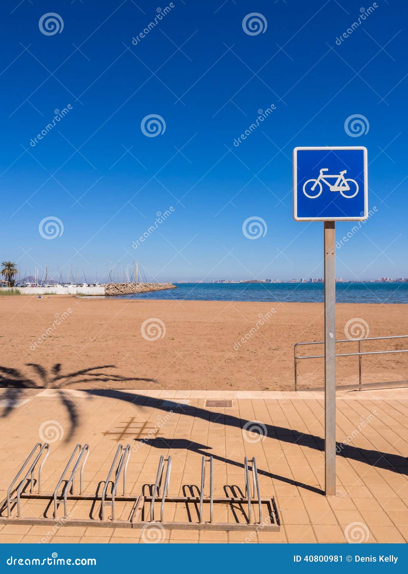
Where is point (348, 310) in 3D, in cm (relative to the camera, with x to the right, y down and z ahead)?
(1162, 187, 2927)

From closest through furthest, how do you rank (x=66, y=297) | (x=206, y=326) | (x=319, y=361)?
(x=319, y=361)
(x=206, y=326)
(x=66, y=297)

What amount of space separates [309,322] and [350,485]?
1692 centimetres

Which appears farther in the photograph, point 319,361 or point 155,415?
point 319,361

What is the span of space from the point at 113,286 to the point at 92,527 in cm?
7698

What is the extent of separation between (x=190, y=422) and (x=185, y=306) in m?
28.8

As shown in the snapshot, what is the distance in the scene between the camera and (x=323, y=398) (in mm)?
6980

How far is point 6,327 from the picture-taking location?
1747 centimetres

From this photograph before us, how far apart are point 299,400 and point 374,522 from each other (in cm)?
341

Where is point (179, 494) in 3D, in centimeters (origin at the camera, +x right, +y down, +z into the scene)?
(-25, 211, 371)

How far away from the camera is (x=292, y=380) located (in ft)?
29.1

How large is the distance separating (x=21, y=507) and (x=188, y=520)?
63.8 inches

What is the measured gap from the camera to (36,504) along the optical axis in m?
3.53

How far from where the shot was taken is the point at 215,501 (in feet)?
11.7

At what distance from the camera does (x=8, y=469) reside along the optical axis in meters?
4.23

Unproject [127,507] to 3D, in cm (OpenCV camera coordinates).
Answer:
(-73, 210, 346)

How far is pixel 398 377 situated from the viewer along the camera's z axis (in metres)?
9.19

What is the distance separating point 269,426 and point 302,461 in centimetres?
105

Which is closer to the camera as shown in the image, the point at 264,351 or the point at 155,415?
the point at 155,415

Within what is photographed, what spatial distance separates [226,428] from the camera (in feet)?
18.0

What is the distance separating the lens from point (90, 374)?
9.23 metres
